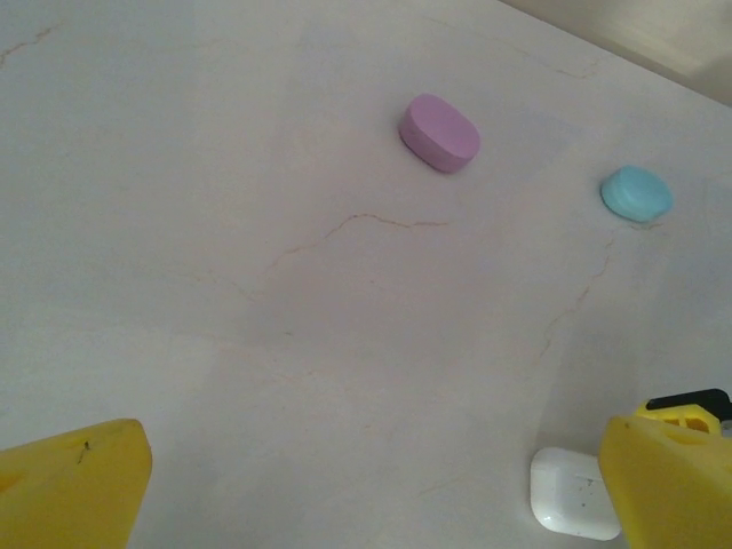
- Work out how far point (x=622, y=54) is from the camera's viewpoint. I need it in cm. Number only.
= 52.2
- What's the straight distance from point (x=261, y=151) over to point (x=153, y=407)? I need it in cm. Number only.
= 16.2
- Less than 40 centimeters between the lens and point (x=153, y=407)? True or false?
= true
